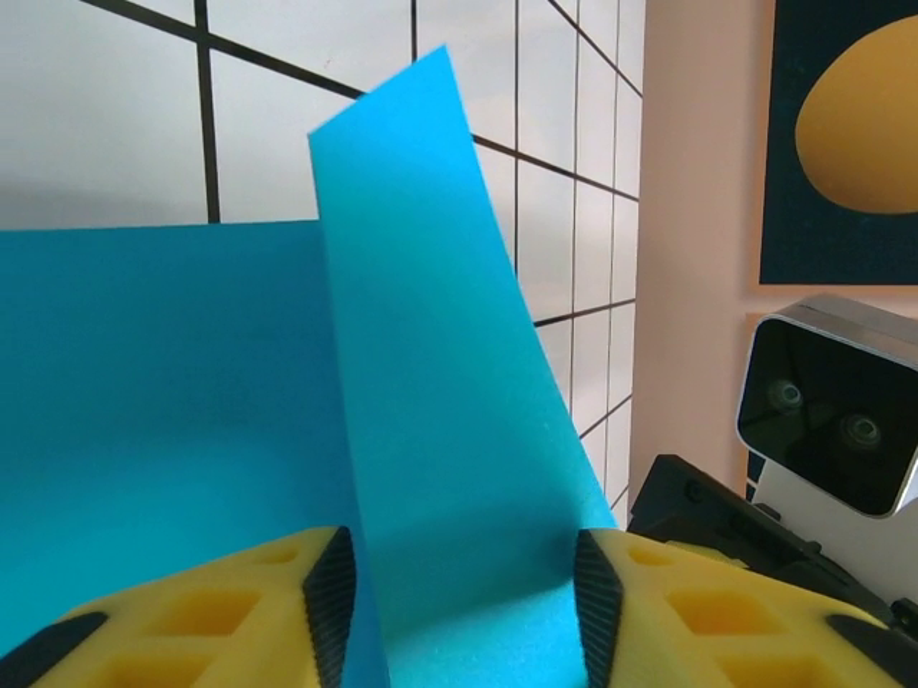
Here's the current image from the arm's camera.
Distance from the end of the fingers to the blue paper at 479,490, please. 1.0 cm
